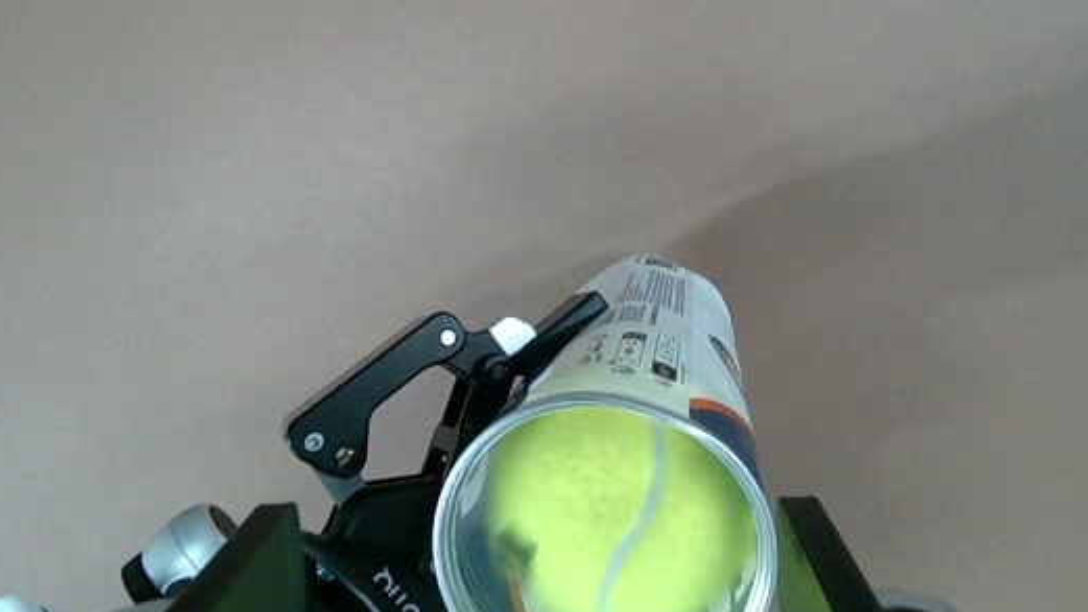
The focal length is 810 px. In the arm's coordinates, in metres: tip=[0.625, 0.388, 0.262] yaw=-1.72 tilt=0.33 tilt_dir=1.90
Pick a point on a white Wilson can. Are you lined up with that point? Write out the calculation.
White Wilson can: pixel (681, 335)
Spot straight below the gripper: (561, 478)
Offset right in the image ≈ 0.018 m
Offset up in the image ≈ 0.017 m
Image right, in the arm's axes = (cos(yaw), sin(yaw)) = (cos(-1.72), sin(-1.72)) = (-0.149, -0.989)
Image up, in the arm's axes = (-sin(yaw), cos(yaw)) = (0.989, -0.149)
Move = offset right × image right + offset up × image up = 0.018 × (-0.149, -0.989) + 0.017 × (0.989, -0.149) = (0.014, -0.020) m
New position = tip + move = (0.625, 0.388) + (0.014, -0.020) = (0.639, 0.368) m
Distance to move = √(0.014² + (-0.020)²) = 0.024 m
Lined up (within 0.02 m)? 0.024 ≥ 0.02, so no
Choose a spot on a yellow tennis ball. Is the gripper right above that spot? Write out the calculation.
Yellow tennis ball: pixel (623, 542)
Spot straight below the gripper: (561, 478)
Offset right in the image ≈ 0.014 m
Offset up in the image ≈ -0.013 m
Image right, in the arm's axes = (cos(yaw), sin(yaw)) = (cos(-1.72), sin(-1.72)) = (-0.149, -0.989)
Image up, in the arm's axes = (-sin(yaw), cos(yaw)) = (0.989, -0.149)
Move = offset right × image right + offset up × image up = 0.014 × (-0.149, -0.989) + (-0.013) × (0.989, -0.149) = (-0.015, -0.012) m
New position = tip + move = (0.625, 0.388) + (-0.015, -0.012) = (0.610, 0.376) m
Distance to move = √((-0.015)² + (-0.012)²) = 0.019 m
Lined up (within 0.02 m)? 0.019 < 0.02, so yes
